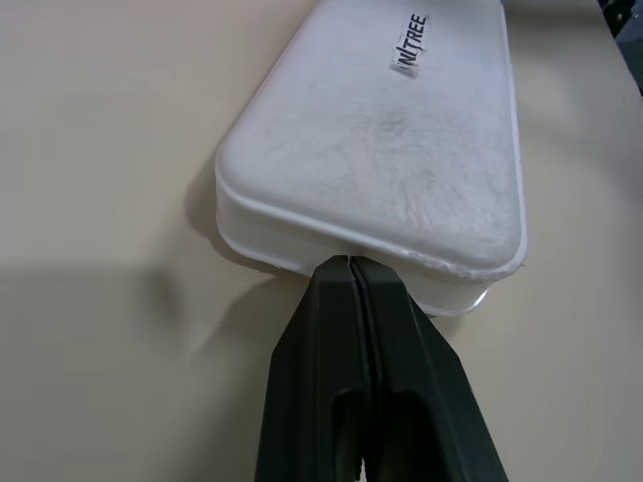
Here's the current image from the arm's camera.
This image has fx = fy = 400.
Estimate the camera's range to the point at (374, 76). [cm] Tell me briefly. About 12.1 centimeters.
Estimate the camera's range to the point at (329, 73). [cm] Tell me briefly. About 11.8 centimeters.
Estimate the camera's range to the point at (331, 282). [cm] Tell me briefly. About 7.5 centimeters.
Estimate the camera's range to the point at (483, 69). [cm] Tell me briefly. About 13.6 centimeters.
